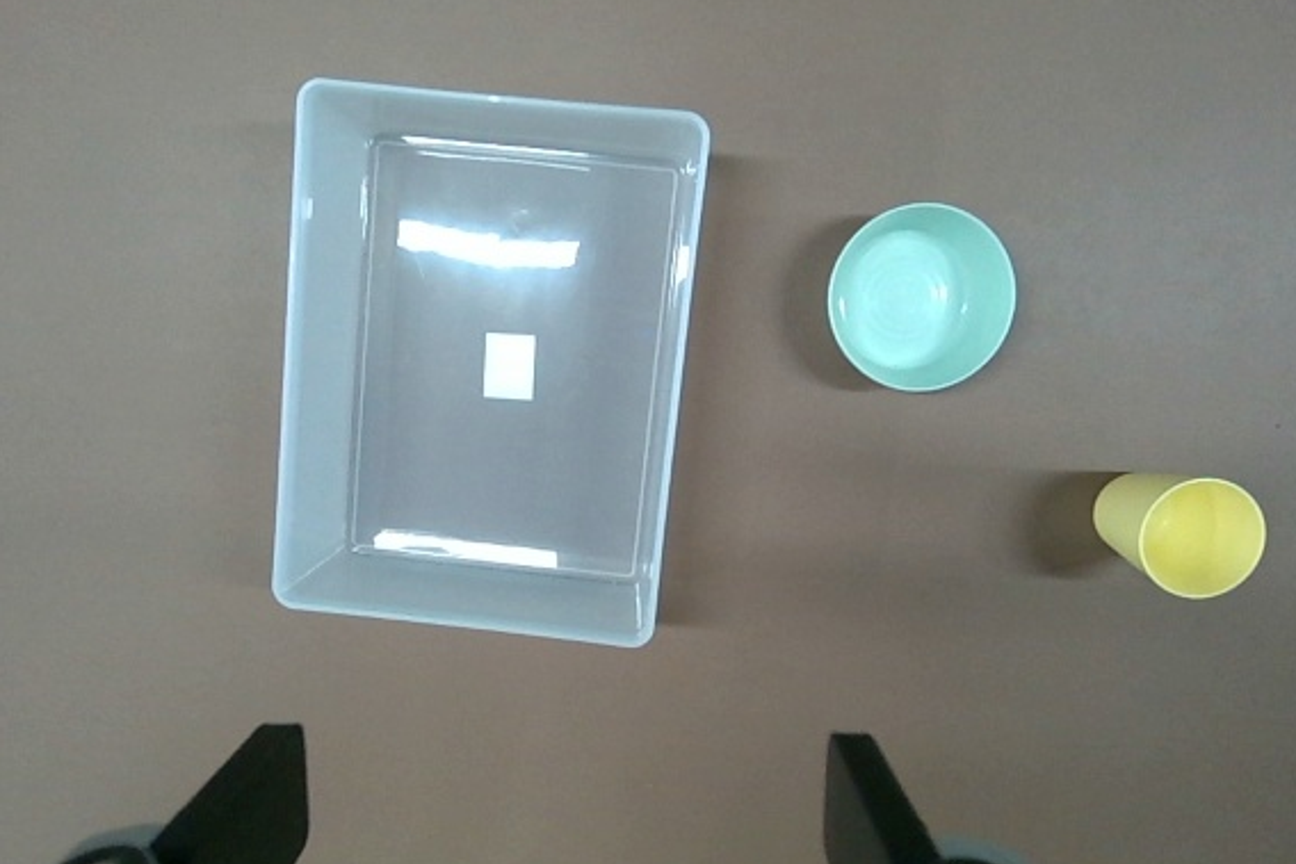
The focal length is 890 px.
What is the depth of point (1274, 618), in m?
0.635
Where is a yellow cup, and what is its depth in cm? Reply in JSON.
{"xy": [1187, 530], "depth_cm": 59.5}
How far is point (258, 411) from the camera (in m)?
0.641
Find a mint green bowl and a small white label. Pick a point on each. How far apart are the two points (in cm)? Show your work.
Mint green bowl: at (922, 283), depth ≈ 61.1 cm
Small white label: at (507, 352), depth ≈ 62.9 cm
Gap across the image ≈ 29.3 cm
Depth gap = 62.9 - 61.1 = 1.8 cm
Distance = √(gap across the image² + depth gap²) = √(29.3² + 1.8²) = 29.4 cm
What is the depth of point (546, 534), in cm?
64.5
